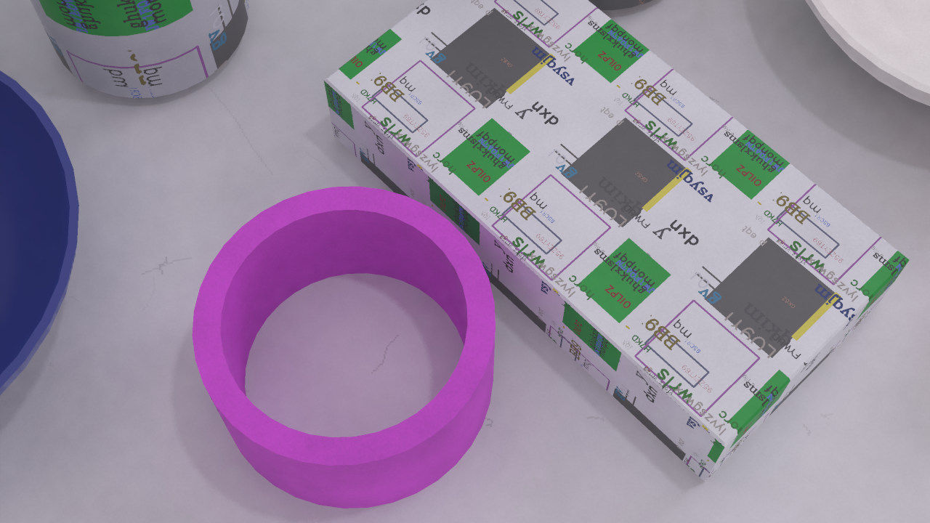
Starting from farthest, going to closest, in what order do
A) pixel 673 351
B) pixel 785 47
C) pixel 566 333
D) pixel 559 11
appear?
pixel 785 47 → pixel 559 11 → pixel 566 333 → pixel 673 351

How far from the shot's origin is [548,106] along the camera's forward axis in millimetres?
444

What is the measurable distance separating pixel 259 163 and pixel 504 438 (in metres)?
0.138

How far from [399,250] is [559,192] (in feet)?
0.187

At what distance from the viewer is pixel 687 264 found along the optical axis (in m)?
0.418

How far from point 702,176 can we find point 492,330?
9.2 cm

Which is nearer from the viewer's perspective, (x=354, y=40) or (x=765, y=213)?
(x=765, y=213)

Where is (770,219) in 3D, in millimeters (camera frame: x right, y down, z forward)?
(100, -14, 425)

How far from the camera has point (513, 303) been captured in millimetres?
454

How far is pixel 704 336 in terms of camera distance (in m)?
0.407

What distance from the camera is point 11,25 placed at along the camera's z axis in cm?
50.7

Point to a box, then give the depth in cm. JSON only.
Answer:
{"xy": [616, 209], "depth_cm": 42.7}

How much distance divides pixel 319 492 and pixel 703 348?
12.8 centimetres

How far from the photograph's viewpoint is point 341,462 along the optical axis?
381 mm

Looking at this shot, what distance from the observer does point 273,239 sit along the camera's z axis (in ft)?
1.366

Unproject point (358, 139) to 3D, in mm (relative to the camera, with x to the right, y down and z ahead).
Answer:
(-38, -44, 464)

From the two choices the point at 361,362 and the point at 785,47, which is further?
the point at 785,47

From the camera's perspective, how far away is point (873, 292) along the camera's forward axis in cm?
41.3
